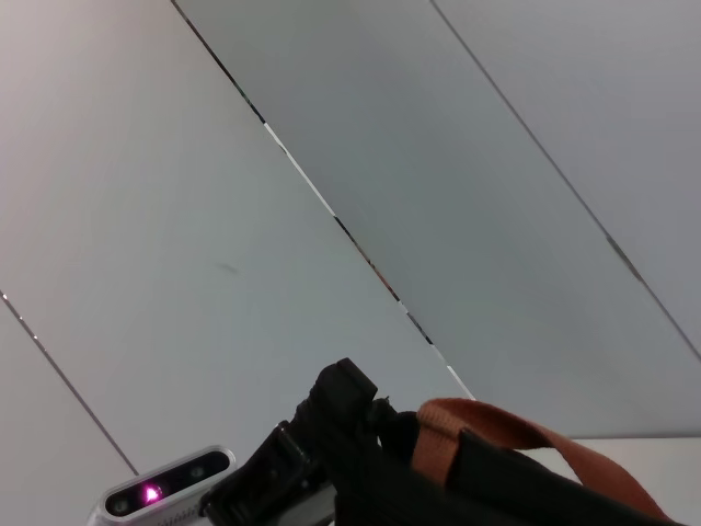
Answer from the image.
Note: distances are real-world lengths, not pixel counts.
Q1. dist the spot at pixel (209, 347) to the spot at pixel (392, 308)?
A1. 255 mm

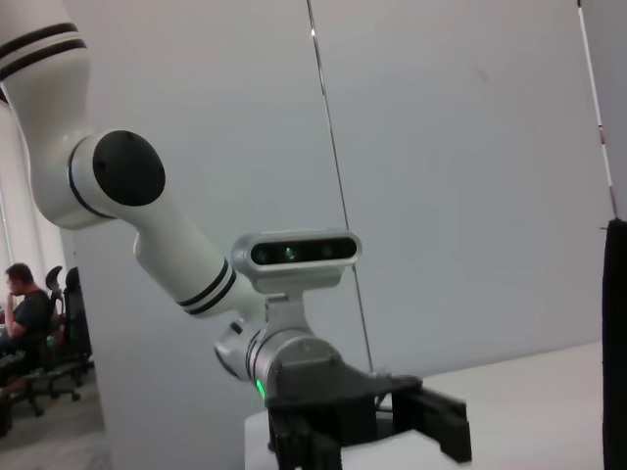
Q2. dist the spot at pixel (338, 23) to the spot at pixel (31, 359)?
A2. 3683 mm

